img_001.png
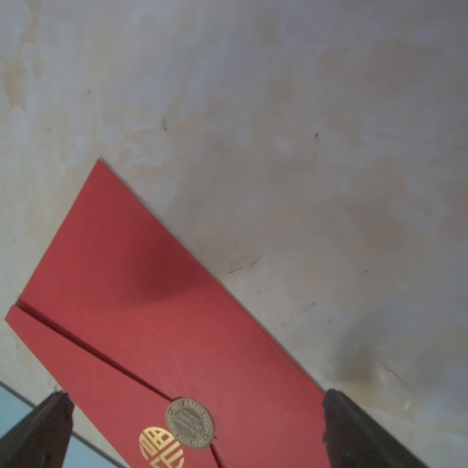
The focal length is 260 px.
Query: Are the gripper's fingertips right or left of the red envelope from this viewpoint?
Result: right
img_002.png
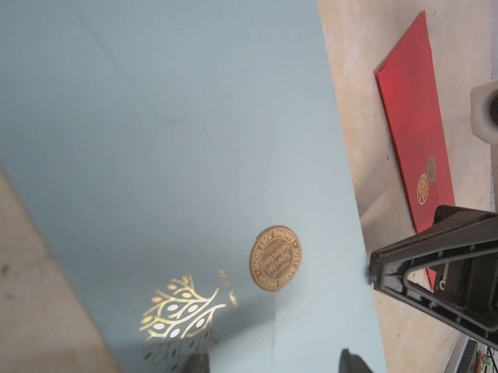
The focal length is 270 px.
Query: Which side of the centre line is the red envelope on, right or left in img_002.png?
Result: right
